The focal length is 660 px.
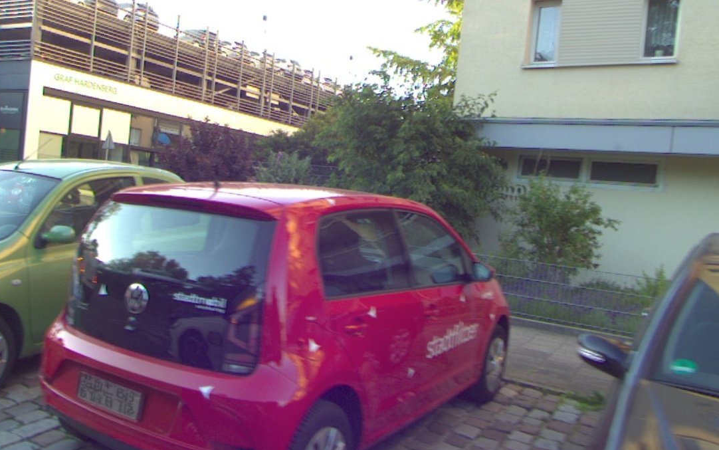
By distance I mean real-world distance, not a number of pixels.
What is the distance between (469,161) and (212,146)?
16.3 ft

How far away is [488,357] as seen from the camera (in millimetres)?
4760

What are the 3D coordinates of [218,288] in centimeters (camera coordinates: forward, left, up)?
(402, 89, -38)

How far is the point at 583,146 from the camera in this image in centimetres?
1154

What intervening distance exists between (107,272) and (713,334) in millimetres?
2984

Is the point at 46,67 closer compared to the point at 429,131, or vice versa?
the point at 429,131

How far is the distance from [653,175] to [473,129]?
3.02 metres

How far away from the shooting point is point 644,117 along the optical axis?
11.8 meters

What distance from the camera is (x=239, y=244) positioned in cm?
301

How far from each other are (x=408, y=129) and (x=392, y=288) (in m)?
8.16

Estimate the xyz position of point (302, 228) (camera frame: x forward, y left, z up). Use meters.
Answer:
(2.89, 0.26, -0.02)

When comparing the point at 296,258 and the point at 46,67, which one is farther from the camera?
the point at 46,67

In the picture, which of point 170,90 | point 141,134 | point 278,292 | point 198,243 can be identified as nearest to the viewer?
point 278,292

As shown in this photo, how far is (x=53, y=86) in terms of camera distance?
87.3 ft

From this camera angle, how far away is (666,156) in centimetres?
1167

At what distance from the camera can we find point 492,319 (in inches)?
187

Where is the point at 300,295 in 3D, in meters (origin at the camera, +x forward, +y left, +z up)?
(2.77, 0.26, -0.29)

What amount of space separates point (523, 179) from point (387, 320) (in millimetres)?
10047

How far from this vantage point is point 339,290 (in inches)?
119

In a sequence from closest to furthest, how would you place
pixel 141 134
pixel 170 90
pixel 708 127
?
pixel 708 127
pixel 170 90
pixel 141 134

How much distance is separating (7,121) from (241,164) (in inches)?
746

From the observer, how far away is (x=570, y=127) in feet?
38.1

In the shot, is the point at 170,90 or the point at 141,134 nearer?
the point at 170,90
